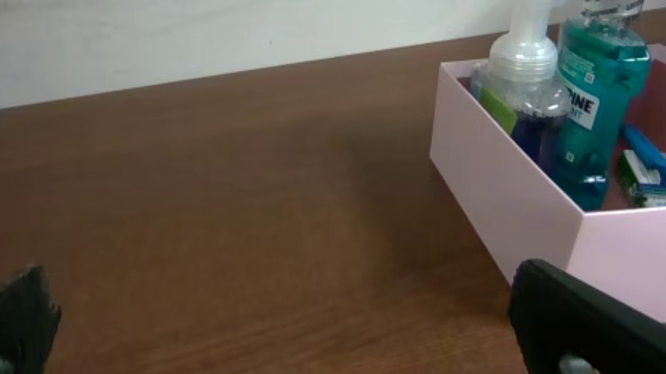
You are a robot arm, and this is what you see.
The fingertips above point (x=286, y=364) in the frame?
yes
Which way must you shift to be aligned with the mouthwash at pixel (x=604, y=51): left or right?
right
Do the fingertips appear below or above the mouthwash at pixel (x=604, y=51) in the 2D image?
below
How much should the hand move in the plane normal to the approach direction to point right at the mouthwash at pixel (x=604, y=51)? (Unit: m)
right 0.205 meters, down 0.025 meters
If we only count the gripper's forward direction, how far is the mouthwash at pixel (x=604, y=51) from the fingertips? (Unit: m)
0.226 meters
